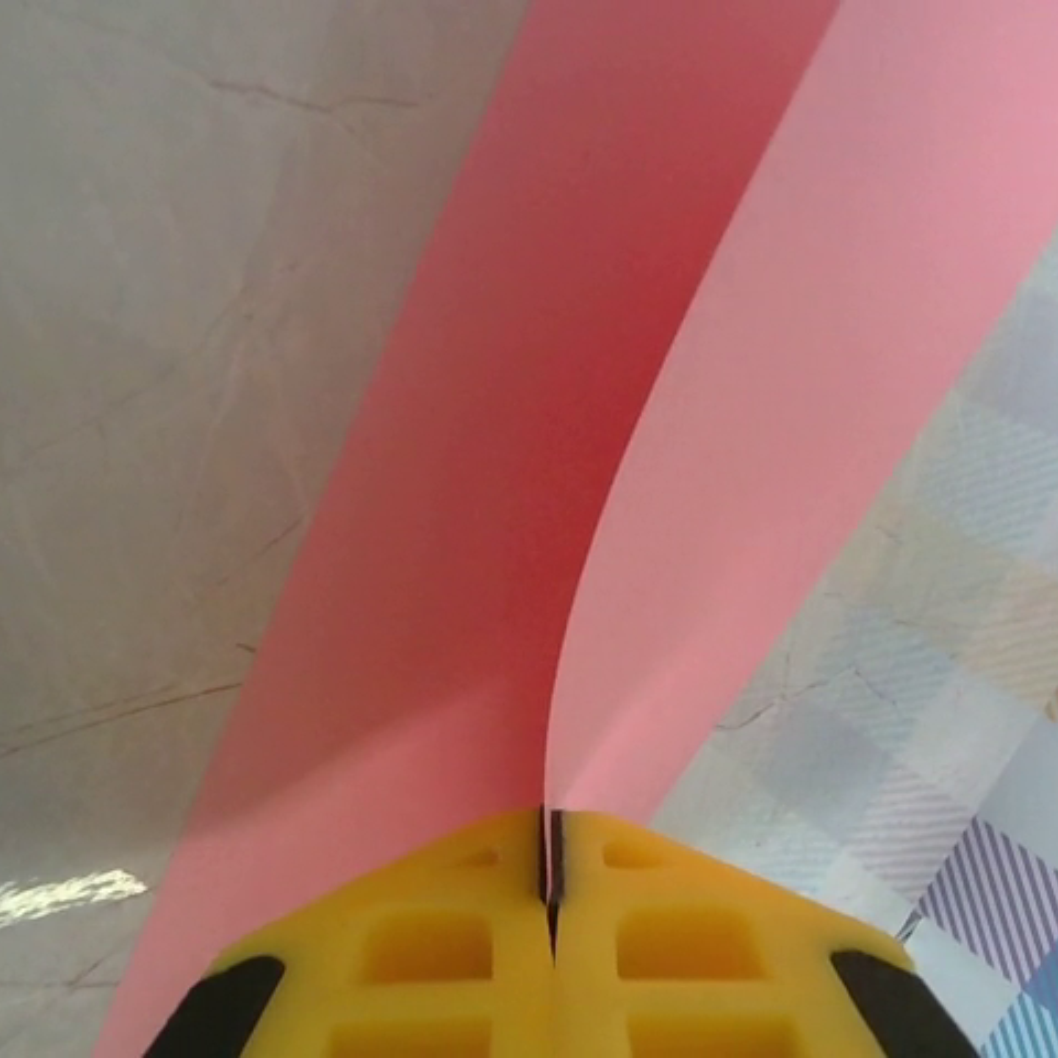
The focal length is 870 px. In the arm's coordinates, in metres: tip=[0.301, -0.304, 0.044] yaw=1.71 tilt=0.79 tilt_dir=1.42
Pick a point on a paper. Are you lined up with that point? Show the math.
Paper: at (942, 131)
Spot straight below the gripper: (413, 730)
Gap right in the picture ≈ 0.098 m
Gap up in the picture ≈ 0.054 m
Picture right, in the arm's axes = (cos(yaw), sin(yaw)) = (cos(1.71), sin(1.71)) = (-0.139, 0.990)
Picture up, in the arm's axes = (-sin(yaw), cos(yaw)) = (-0.990, -0.139)
Move = gap right × picture right + gap up × picture up = 0.098 × (-0.139, 0.990) + 0.054 × (-0.990, -0.139) = (-0.067, 0.090) m
Target = tip + move = (0.301, -0.304) + (-0.067, 0.090) = (0.234, -0.214) m
Length of the move = √((-0.067)² + 0.090²) = 0.112 m
Lined up (within 0.02 m)? 0.112 ≥ 0.02, so no
